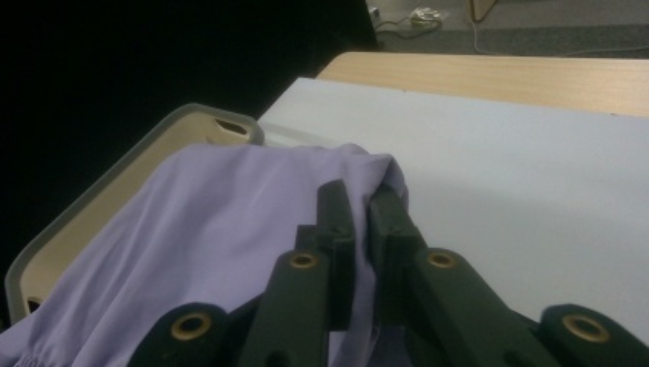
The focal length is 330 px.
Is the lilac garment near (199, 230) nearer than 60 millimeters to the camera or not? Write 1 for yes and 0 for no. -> 0
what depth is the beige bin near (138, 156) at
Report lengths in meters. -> The beige bin near (138, 156) lies at roughly 0.415 meters from the camera.
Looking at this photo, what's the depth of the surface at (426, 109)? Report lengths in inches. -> In this image, the depth of the surface at (426, 109) is roughly 14.5 inches.
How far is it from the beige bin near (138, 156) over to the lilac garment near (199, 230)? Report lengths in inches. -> Measured point to point, the beige bin near (138, 156) and the lilac garment near (199, 230) are 12.6 inches apart.
